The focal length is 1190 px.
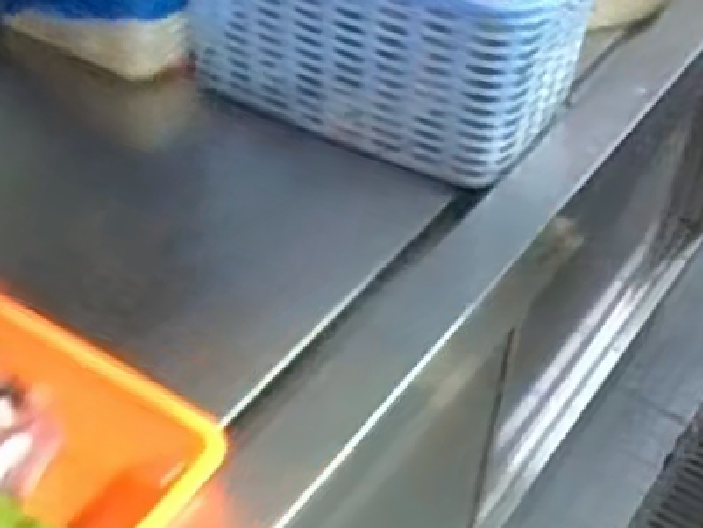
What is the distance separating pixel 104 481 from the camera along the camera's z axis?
954mm

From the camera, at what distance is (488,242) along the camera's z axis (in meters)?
1.168

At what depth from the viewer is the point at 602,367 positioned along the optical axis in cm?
190.9

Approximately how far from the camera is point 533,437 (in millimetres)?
1801

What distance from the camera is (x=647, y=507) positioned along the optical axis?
6.202 feet

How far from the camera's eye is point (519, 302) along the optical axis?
1.235 meters

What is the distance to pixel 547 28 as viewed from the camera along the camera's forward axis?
3.667ft

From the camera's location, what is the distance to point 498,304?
3.781 feet

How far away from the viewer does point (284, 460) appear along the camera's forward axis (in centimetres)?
103.4
